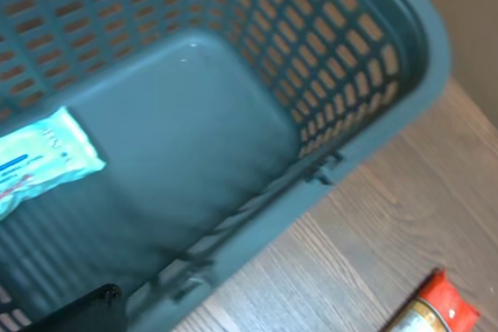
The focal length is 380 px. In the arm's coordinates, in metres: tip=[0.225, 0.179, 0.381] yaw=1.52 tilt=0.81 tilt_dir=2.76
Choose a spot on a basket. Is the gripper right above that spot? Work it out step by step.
Basket: pixel (202, 136)
Spot straight below the gripper: (196, 292)
Offset right in the image ≈ -0.011 m
Offset up in the image ≈ 0.186 m
Image right, in the arm's axes = (cos(yaw), sin(yaw)) = (cos(1.52), sin(1.52)) = (0.051, 0.999)
Image up, in the arm's axes = (-sin(yaw), cos(yaw)) = (-0.999, 0.051)
Move = offset right * image right + offset up * image up = -0.011 * (0.051, 0.999) + 0.186 * (-0.999, 0.051) = (-0.186, -0.002) m
Target = tip + move = (0.225, 0.179) + (-0.186, -0.002) = (0.039, 0.177) m
Distance to move = sqrt((-0.186)^2 + (-0.002)^2) = 0.186 m
Lined up (within 0.02 m)? 0.186 >= 0.02, so no
